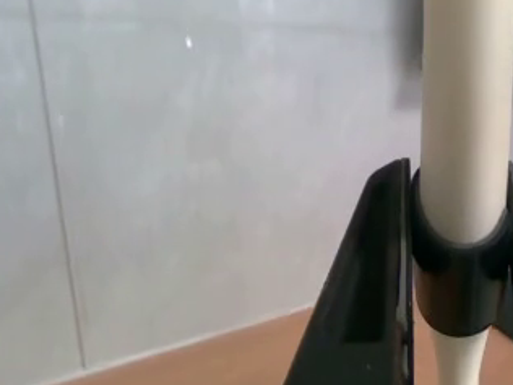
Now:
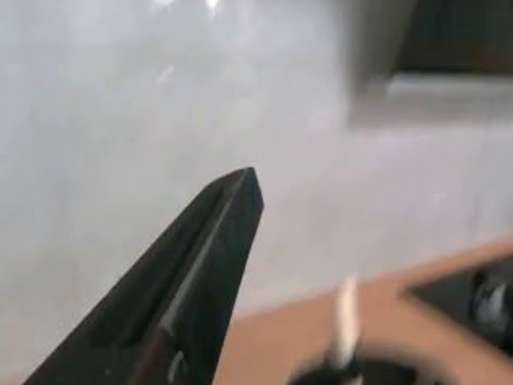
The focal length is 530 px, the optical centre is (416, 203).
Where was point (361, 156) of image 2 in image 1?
[409, 142]
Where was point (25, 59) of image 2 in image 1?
[23, 26]
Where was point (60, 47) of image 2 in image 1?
[66, 12]
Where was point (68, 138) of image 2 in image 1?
[78, 122]
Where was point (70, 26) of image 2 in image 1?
out of view
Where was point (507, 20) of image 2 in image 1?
out of view
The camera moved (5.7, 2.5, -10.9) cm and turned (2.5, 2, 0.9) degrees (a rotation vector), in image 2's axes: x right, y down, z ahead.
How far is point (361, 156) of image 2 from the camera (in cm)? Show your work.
Match in image 1: (409, 142)
Lens distortion: small
Corrected for the turn = (409, 142) rotated by (-2.5, -2, -0.9) degrees = (390, 166)
Shift in x = 390 - 361 = 29 px
Pixels from centre = 390 - 416 = -26 px
Depth = (focal length * move right - pixels from centre * move ahead) / shift = (530 * 5.7 - (-26) * (-10.9)) / 29 = (3021 - 283.4) / 29 = 2737.6 / 29 = 94.4 cm
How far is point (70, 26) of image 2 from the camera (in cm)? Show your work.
Match in image 1: out of view, so can't triangulate
Depth: about 59.7 cm
